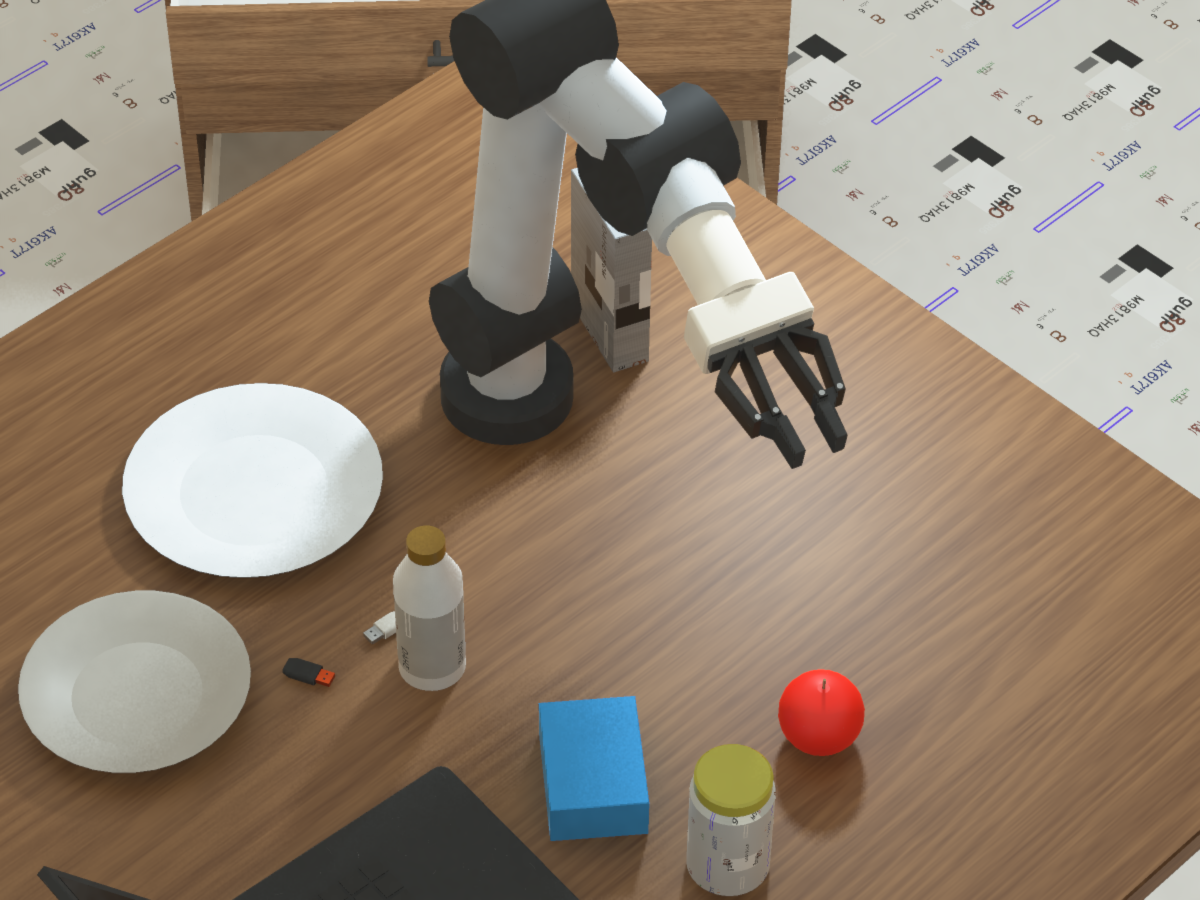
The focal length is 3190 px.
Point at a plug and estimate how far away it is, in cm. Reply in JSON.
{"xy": [381, 628], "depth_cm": 257.9}
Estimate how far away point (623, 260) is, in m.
2.689
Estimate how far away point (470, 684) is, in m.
2.554
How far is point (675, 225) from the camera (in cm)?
243.2
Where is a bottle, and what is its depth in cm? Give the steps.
Pixel: (429, 612)
Edge pixels: (395, 609), (463, 606)
Size in pixels = sqrt((463 - 395)^2 + (609 - 606)^2) = 68 px
Actual size: about 5.3 cm
Depth = focal length * actual size / size in pixels = 3190 * 5.3 / 68 = 248.6 cm
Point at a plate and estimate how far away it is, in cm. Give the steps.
Pixel: (252, 480)
Edge pixels: (123, 488), (381, 471)
Size in pixels = sqrt((381 - 123)^2 + (488 - 471)^2) = 259 px
Actual size: about 21.5 cm
Depth = focal length * actual size / size in pixels = 3190 * 21.5 / 259 = 264.8 cm
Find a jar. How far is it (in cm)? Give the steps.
Pixel: (730, 820)
Edge pixels: (688, 816), (772, 823)
Size in pixels = sqrt((772 - 688)^2 + (823 - 816)^2) = 84 px
Actual size: about 6.2 cm
Depth = focal length * actual size / size in pixels = 3190 * 6.2 / 84 = 235.5 cm
